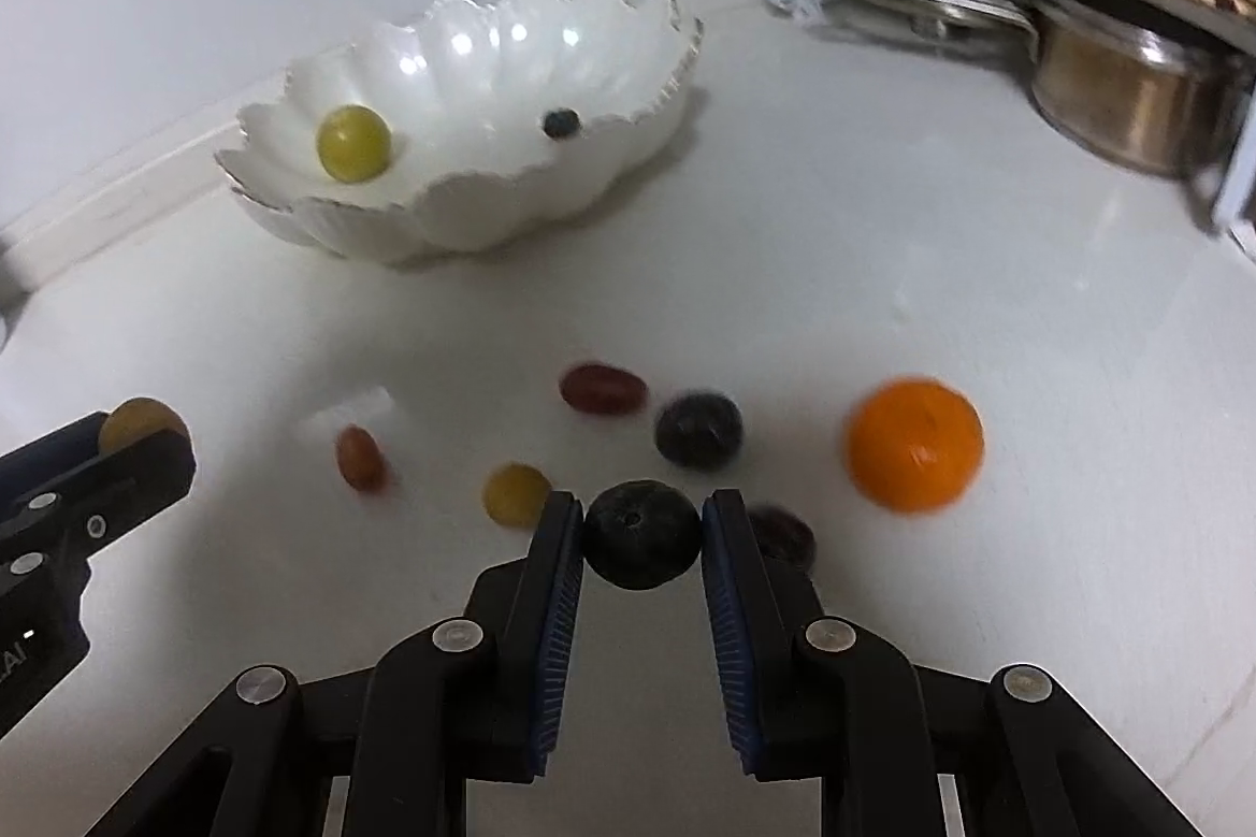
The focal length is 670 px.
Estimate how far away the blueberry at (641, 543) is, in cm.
12.3
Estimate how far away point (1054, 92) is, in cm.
34.8
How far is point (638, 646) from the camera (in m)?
0.181
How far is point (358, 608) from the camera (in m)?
0.195
